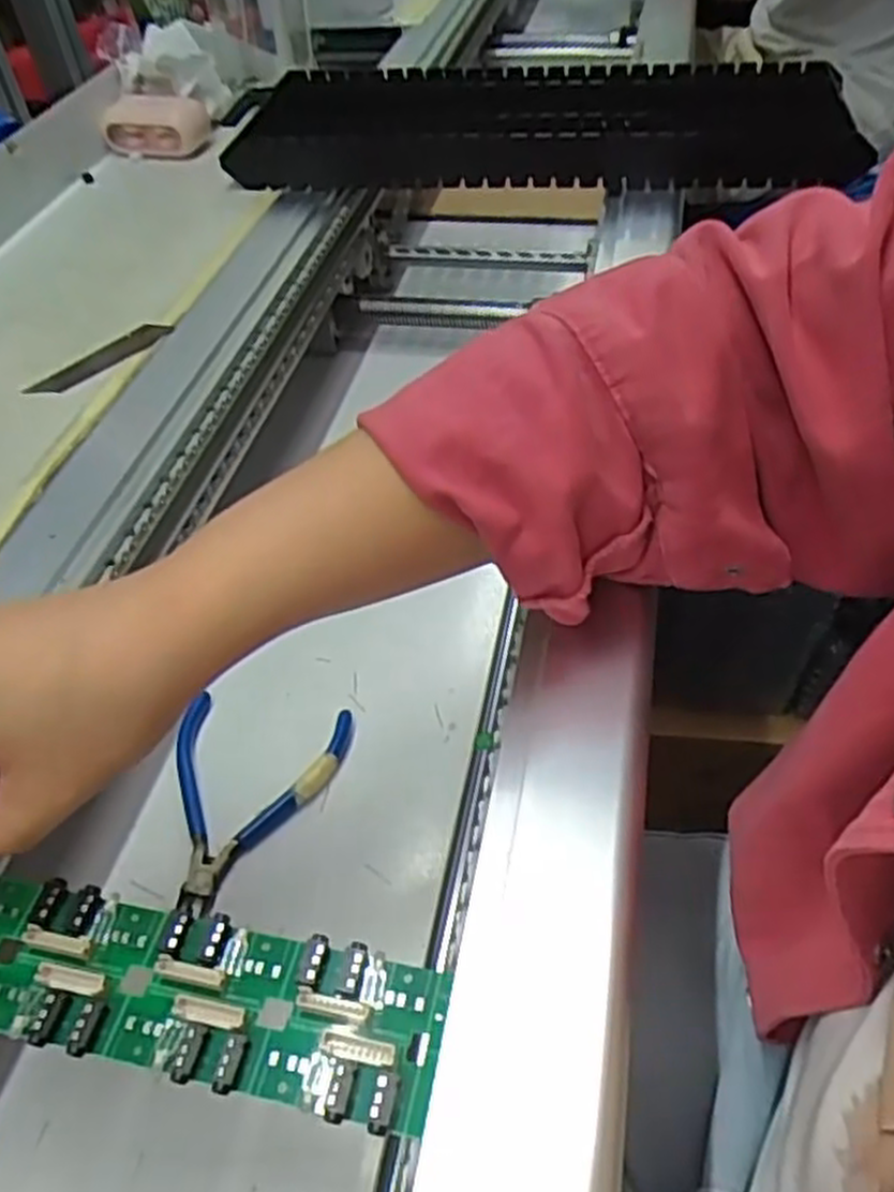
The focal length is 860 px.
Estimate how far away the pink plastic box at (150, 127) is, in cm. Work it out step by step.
Endpoints: (101, 124), (212, 129)
True span: about 8.1 cm
Span in pixels = sqrt((212 - 101)^2 + (129 - 124)^2) = 111 px
Depth = focal length * true span / span in pixels = 860 * 8.1 / 111 = 62.8 cm
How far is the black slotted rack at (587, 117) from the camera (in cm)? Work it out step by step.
Endpoints: (223, 150), (873, 150)
True span: about 45.0 cm
Span in pixels = 873 - 223 = 650 px
Depth = focal length * true span / span in pixels = 860 * 45.0 / 650 = 59.5 cm
